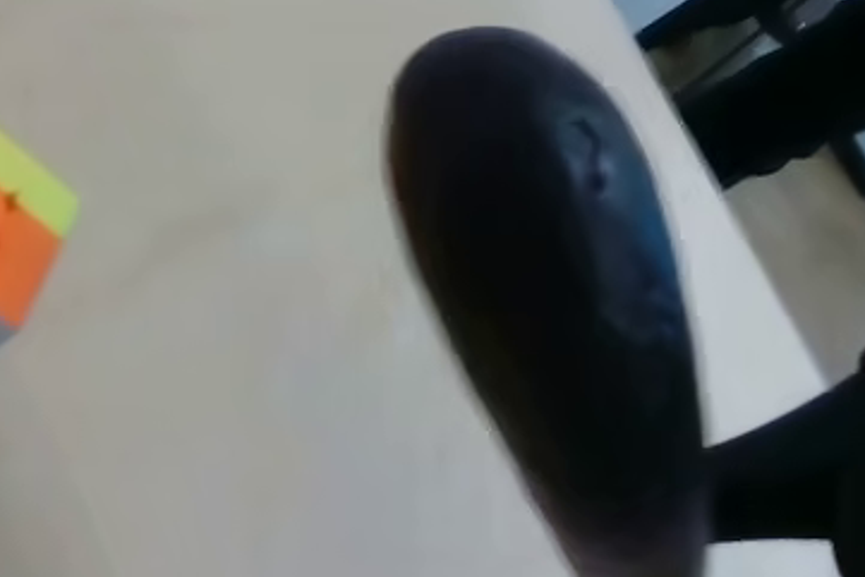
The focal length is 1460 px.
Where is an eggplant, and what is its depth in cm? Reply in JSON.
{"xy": [521, 173], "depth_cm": 22.5}
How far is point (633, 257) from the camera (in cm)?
23.3
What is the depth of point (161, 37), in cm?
57.9
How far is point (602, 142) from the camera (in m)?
0.231
